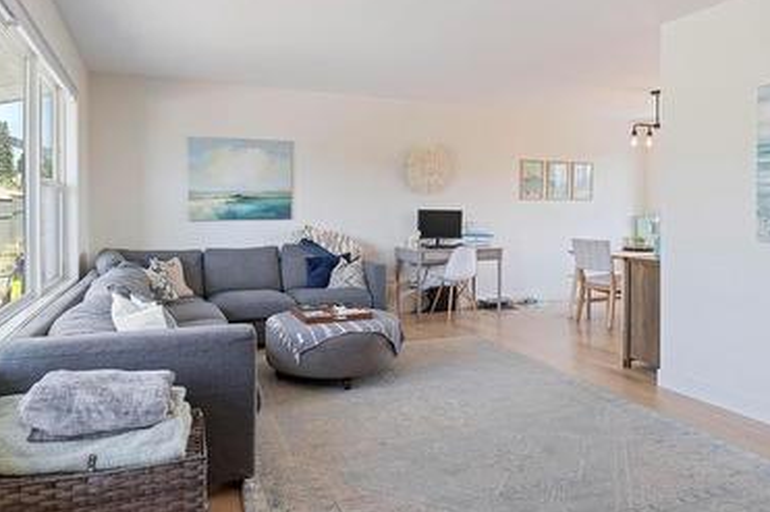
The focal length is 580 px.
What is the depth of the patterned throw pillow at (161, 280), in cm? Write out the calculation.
Edges: (152, 258), (168, 303)
Real span ≈ 37.7 cm
Span in pixels = √((168 - 152)² + (303 - 258)²) = 48 px
Depth = focal length × real span / span in pixels = 580 × 37.7 / 48 = 455.5 cm
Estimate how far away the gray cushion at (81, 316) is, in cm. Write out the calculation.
Edges: (47, 332), (113, 325)
Real span ≈ 30.4 cm
Span in pixels = √((113 - 47)² + (332 - 325)²) = 66 px
Depth = focal length × real span / span in pixels = 580 × 30.4 / 66 = 267.2 cm
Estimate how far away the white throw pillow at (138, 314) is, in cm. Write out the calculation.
Edges: (111, 318), (172, 318)
Real span ≈ 28.1 cm
Span in pixels = 172 - 111 = 61 px
Depth = focal length × real span / span in pixels = 580 × 28.1 / 61 = 267.2 cm
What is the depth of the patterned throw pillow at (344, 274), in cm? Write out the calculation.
Edges: (330, 276), (364, 276)
Real span ≈ 31.5 cm
Span in pixels = 364 - 330 = 34 px
Depth = focal length × real span / span in pixels = 580 × 31.5 / 34 = 537.4 cm
